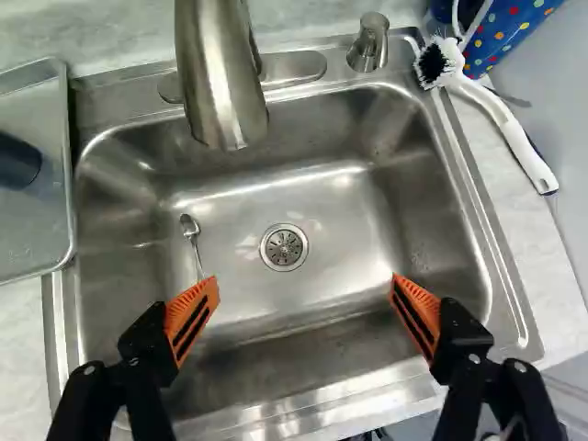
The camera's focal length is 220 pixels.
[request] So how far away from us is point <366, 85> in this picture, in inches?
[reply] 14in.
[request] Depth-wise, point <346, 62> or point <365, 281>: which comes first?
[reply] Point <346, 62>.
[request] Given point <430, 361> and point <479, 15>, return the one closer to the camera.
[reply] Point <430, 361>.
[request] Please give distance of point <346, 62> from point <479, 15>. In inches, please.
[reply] 7in.
